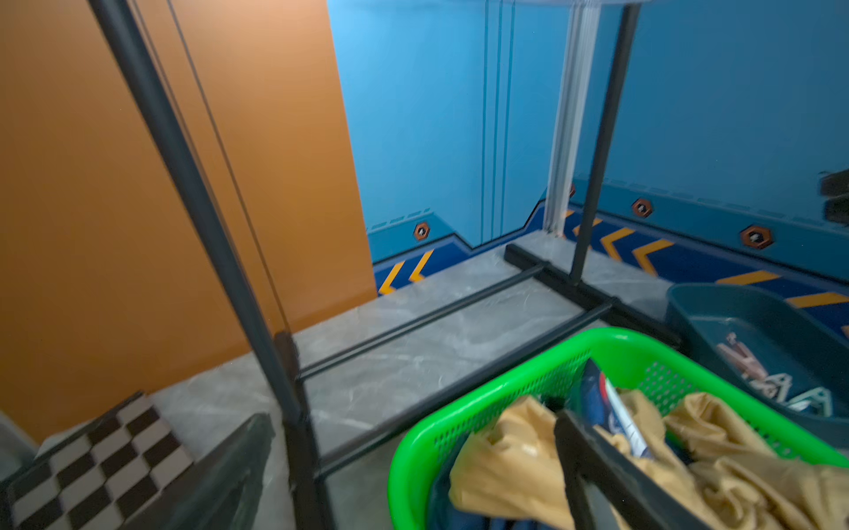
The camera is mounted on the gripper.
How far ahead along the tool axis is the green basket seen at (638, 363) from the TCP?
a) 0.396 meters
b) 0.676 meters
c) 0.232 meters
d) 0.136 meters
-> c
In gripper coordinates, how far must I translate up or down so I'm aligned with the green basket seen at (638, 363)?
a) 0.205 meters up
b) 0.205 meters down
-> b
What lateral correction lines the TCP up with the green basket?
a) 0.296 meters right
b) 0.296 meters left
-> a
